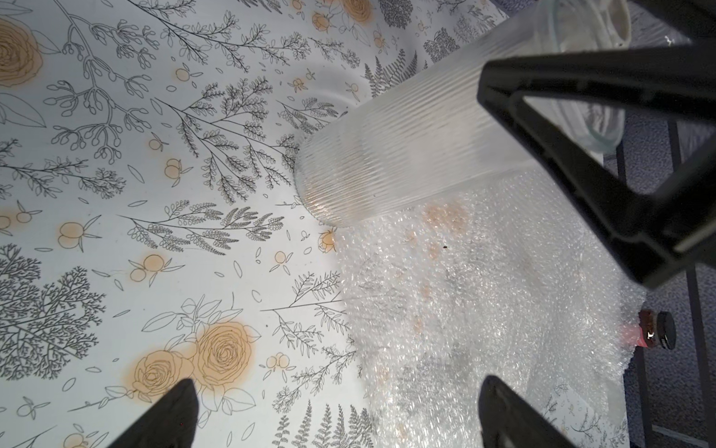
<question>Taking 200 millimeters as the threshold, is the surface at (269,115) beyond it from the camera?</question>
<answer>yes</answer>
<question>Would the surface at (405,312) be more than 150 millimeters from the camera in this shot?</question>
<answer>yes</answer>
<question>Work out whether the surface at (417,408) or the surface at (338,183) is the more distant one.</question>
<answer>the surface at (417,408)</answer>
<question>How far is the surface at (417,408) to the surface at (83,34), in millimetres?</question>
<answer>~401 millimeters</answer>
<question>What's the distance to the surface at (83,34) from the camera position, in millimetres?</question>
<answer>~182 millimeters</answer>
